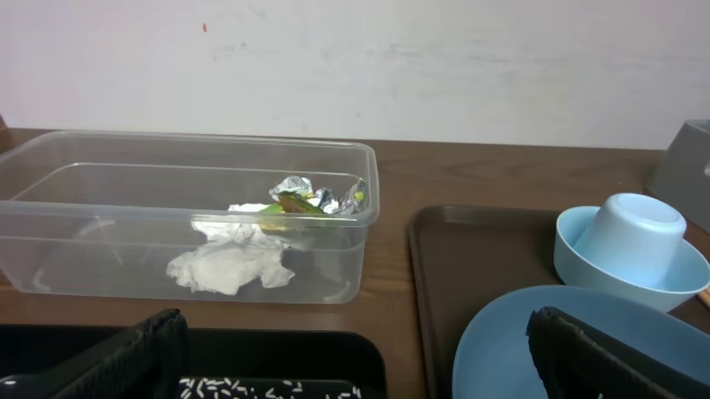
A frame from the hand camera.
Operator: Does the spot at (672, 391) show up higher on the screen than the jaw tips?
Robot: no
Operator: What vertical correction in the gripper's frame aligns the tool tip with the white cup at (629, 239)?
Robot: 82 millimeters down
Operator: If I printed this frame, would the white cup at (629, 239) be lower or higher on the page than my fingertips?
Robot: higher
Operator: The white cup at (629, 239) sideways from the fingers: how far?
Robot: 217 millimeters to the right
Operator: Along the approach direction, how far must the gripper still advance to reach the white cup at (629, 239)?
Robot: 171 millimeters
